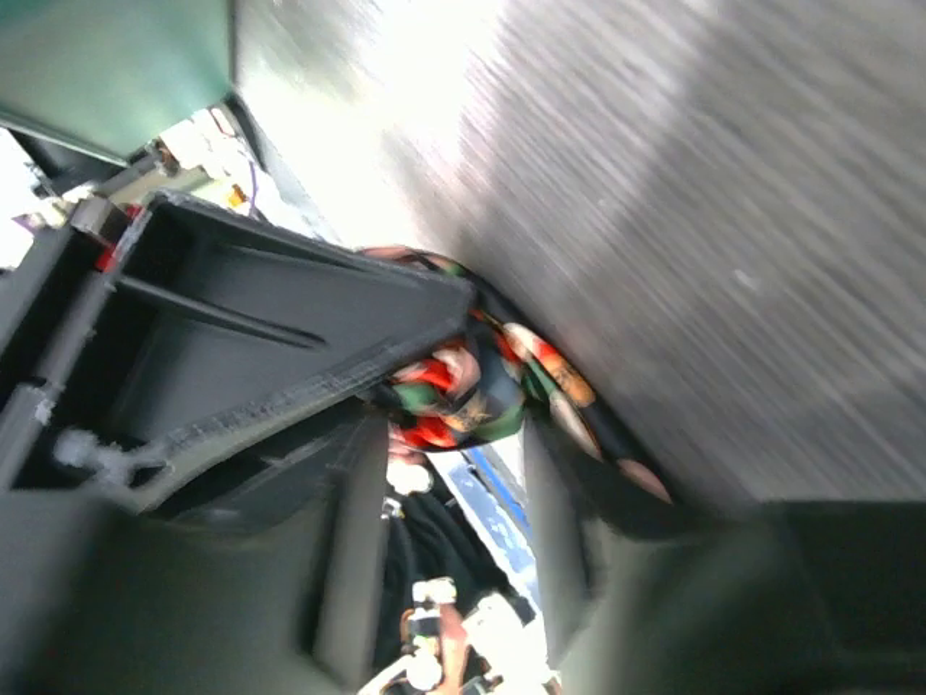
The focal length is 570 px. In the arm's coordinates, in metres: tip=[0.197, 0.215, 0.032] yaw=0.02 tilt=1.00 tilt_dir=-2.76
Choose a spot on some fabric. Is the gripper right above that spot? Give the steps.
Fabric: at (468, 394)
Going straight down, the gripper lands at: (454, 415)
Offset right in the picture: about 0.001 m
Offset up in the picture: about 0.015 m
Picture right, in the arm's axes = (cos(yaw), sin(yaw)) = (cos(0.02), sin(0.02)) = (1.000, 0.020)
Picture up, in the arm's axes = (-sin(yaw), cos(yaw)) = (-0.020, 1.000)
Move = offset right * picture right + offset up * picture up = 0.001 * (1.000, 0.020) + 0.015 * (-0.020, 1.000) = (0.001, 0.015) m
New position = tip + move = (0.197, 0.215) + (0.001, 0.015) = (0.198, 0.230) m
Distance to move = sqrt(0.001^2 + 0.015^2) = 0.015 m
Lined up (within 0.02 m)? 0.015 < 0.02, so yes
